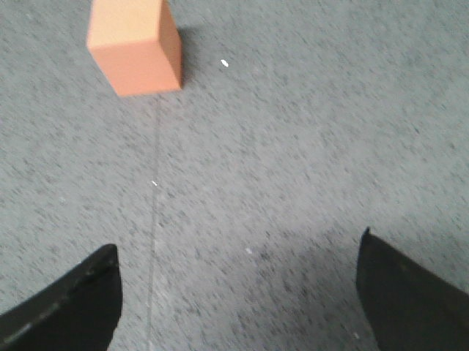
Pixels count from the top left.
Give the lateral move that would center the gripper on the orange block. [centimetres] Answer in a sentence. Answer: Compared with the fingertips, the orange block sits off to the side by 8.1 cm left.
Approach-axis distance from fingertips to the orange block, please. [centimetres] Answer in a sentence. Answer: Looking down the gripper's axis, the fingertips are behind the orange block by 20.3 cm.
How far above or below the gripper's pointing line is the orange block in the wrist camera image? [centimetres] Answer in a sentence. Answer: The TCP, moving up or down in the tool frame to center on the orange block, needs to go 6.4 cm up.
